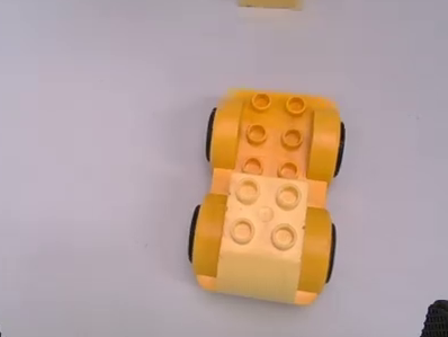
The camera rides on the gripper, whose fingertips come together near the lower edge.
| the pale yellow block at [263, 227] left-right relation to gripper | right |
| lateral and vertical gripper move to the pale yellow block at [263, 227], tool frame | 20 mm to the right and 23 mm down |
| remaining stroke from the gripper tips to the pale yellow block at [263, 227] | 74 mm |
